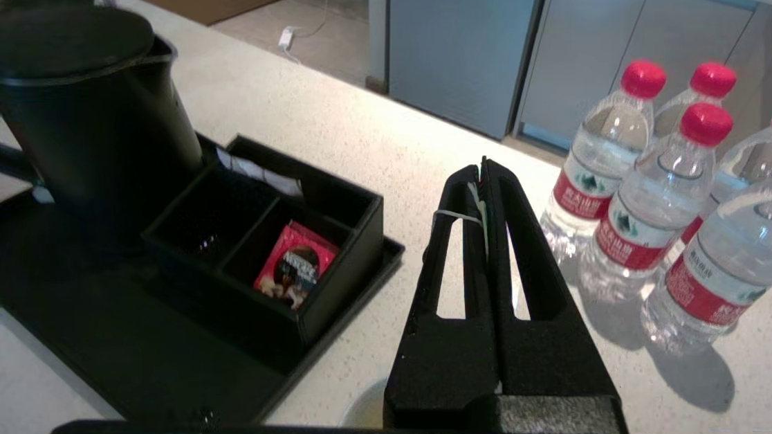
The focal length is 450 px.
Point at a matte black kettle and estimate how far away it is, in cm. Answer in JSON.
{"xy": [93, 115], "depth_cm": 34.3}
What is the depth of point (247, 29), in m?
2.427
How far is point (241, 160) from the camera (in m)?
0.394
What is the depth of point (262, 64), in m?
0.695
